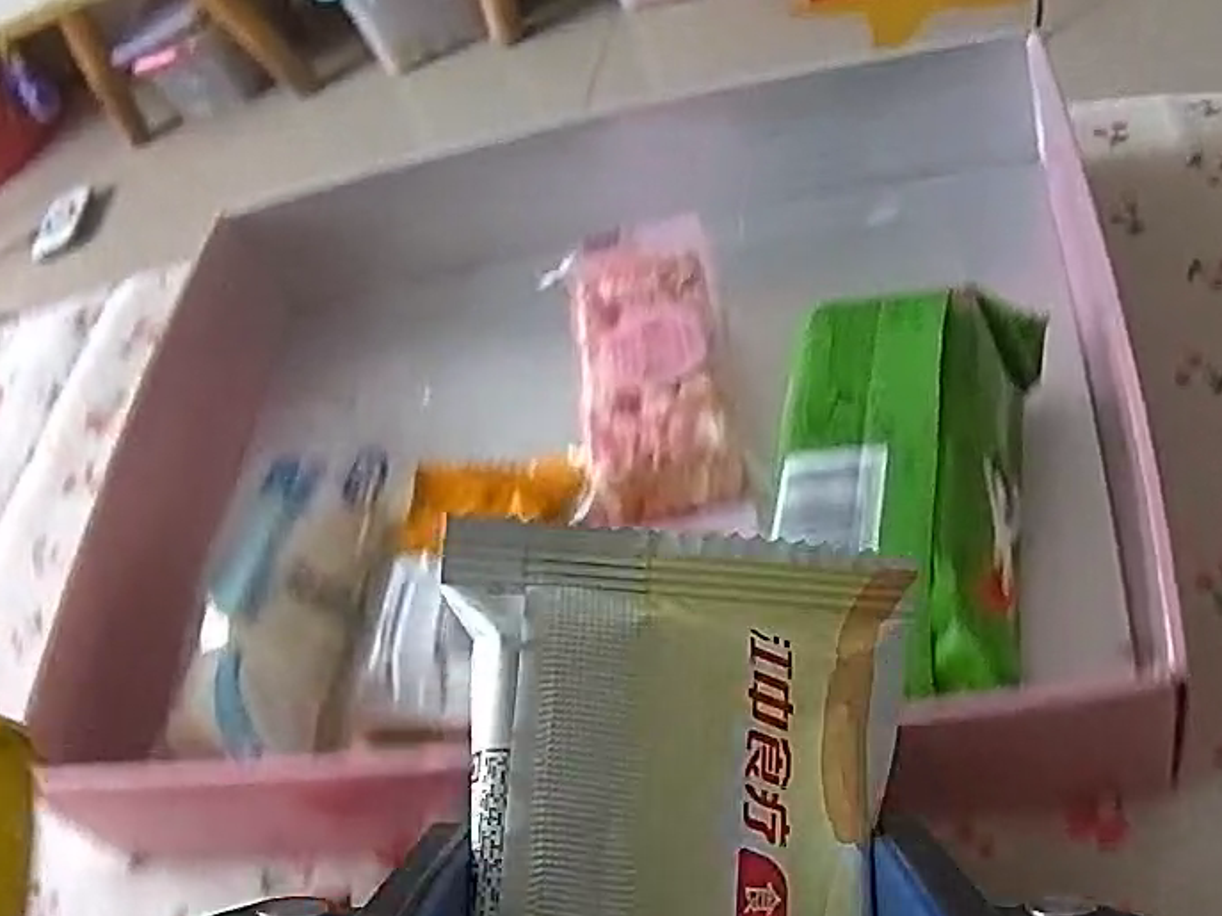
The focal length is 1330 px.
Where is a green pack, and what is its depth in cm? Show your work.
Pixel: (906, 390)
Edges: (779, 480), (1020, 498)
Span in pixels = sqrt((1020 - 779)**2 + (498 - 480)**2) = 242 px
True span ~ 4.8 cm
Depth = focal length * true span / span in pixels = 1330 * 4.8 / 242 = 26.4 cm
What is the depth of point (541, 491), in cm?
31.5
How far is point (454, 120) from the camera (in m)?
1.100
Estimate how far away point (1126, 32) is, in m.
0.884
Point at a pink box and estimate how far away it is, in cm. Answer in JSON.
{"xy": [392, 310], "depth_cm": 39.7}
